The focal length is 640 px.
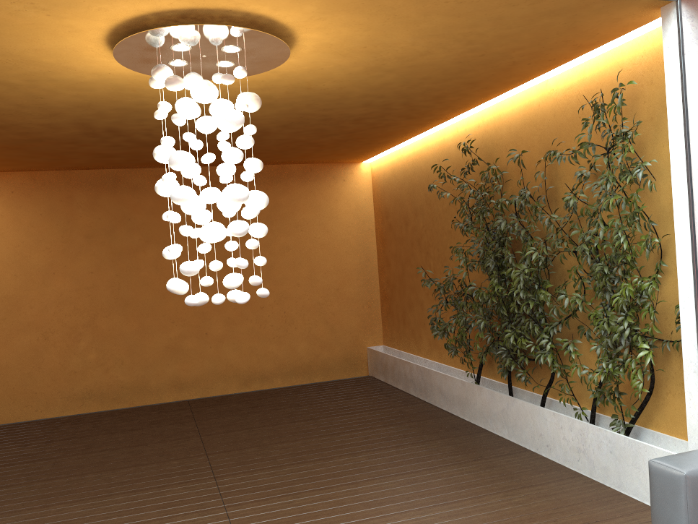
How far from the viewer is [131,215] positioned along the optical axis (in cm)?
808

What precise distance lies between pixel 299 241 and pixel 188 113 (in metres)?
4.91

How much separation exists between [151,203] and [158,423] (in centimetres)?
280

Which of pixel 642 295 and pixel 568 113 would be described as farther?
pixel 568 113

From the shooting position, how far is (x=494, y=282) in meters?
5.20

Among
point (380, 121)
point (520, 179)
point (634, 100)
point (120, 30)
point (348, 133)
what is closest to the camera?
point (120, 30)

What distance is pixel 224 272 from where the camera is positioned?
27.6ft

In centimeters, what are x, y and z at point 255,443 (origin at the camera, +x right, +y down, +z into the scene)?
(-88, 171, 602)

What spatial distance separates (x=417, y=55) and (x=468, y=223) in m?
2.27

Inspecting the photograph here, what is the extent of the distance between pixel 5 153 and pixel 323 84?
376 cm

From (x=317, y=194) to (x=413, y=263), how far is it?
182 cm

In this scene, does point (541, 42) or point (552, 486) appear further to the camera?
point (552, 486)

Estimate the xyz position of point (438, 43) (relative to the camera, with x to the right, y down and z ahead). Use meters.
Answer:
(0.56, -1.37, 4.02)

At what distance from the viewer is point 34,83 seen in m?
4.23

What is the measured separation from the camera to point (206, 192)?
356cm

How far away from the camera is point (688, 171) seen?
141 inches

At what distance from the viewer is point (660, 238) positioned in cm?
413

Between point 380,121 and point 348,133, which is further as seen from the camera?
point 348,133

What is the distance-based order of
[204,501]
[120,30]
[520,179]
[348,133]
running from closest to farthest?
[120,30], [204,501], [520,179], [348,133]

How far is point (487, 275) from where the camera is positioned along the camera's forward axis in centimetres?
622

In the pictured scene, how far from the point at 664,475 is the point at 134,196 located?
687 centimetres

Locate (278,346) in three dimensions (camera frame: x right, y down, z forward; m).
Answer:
(-0.95, 1.14, 8.64)

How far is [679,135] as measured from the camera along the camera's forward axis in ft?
11.9
